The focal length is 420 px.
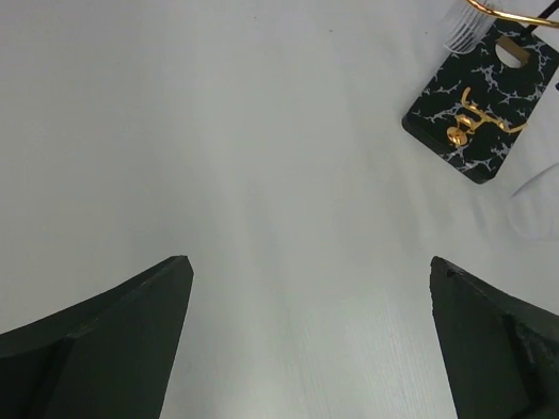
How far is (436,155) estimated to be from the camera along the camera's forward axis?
21.01 inches

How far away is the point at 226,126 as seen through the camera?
1.665ft

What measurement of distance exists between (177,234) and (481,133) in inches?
15.87

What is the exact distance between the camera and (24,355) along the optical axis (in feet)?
0.220

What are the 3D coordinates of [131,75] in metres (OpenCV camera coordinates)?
(-0.177, -0.161, 0.511)

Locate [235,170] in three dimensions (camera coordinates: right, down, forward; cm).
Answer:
(-5.1, -4.6, 49.2)

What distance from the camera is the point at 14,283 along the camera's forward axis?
16.81 inches

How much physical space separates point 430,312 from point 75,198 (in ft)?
1.364

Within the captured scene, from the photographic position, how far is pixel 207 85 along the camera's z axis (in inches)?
20.47

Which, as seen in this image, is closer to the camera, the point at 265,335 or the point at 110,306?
the point at 110,306

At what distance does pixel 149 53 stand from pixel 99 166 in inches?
6.20

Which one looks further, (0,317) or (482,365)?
(0,317)

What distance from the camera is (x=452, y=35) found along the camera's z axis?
59.3 cm

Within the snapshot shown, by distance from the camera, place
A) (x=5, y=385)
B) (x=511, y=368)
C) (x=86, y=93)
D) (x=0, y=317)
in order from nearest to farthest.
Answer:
1. (x=5, y=385)
2. (x=511, y=368)
3. (x=0, y=317)
4. (x=86, y=93)

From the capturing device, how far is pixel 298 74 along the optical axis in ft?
1.779

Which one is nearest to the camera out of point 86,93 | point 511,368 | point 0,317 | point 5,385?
point 5,385

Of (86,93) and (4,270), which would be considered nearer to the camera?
(4,270)

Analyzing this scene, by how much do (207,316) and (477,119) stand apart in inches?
16.56

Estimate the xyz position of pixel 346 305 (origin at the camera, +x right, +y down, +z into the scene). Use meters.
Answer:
(0.075, 0.108, 0.462)

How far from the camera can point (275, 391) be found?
427mm

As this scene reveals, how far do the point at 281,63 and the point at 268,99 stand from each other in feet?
0.189

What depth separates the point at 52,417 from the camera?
73 millimetres

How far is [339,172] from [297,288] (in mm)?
152
